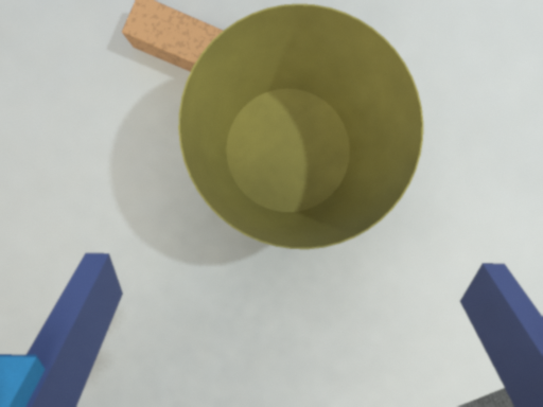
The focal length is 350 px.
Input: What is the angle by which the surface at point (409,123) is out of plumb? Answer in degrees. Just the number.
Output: 8
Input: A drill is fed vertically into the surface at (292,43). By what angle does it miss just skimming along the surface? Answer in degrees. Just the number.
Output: 12
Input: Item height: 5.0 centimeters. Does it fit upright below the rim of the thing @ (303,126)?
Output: yes
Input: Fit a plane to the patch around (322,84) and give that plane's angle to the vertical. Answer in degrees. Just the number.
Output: 16
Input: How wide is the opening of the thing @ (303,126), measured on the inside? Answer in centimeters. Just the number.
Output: 16.1
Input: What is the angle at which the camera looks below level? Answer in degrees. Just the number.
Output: 87
